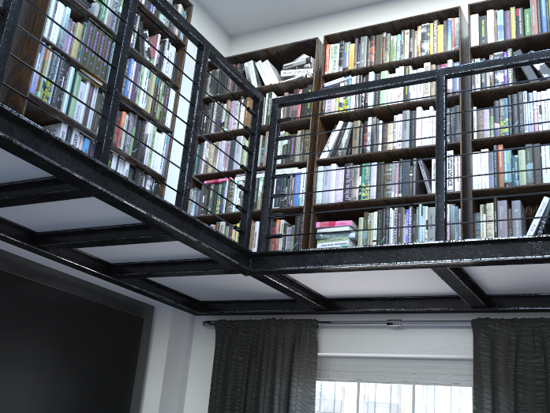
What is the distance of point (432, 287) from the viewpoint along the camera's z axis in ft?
11.8

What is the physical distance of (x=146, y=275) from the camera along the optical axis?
11.9 feet

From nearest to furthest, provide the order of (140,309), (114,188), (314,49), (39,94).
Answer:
(114,188) < (39,94) < (140,309) < (314,49)

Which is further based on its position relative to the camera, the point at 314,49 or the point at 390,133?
the point at 314,49

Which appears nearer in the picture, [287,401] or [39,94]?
[39,94]

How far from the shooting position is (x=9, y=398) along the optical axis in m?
3.29

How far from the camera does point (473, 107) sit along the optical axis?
3.81 metres

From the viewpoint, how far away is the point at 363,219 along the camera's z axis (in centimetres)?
389

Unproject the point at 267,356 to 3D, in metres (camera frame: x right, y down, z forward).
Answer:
(-0.05, 0.87, 4.07)

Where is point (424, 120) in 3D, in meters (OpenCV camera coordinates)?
(0.84, -0.48, 3.92)

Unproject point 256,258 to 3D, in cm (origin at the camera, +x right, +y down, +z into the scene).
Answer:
(-9, 25, 333)

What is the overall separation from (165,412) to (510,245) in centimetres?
233

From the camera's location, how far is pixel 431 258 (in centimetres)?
293

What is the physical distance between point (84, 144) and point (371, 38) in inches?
75.6

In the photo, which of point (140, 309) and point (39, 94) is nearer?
point (39, 94)

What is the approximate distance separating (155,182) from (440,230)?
1653 millimetres

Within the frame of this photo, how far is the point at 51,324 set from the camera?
3.56 meters

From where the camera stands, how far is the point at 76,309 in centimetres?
373

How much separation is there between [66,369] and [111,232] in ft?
3.22

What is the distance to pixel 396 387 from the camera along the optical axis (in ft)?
12.8

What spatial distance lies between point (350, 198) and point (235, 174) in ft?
2.78

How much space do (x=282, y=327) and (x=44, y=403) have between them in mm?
1363

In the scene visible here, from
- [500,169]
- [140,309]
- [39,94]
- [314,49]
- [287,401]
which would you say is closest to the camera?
[39,94]
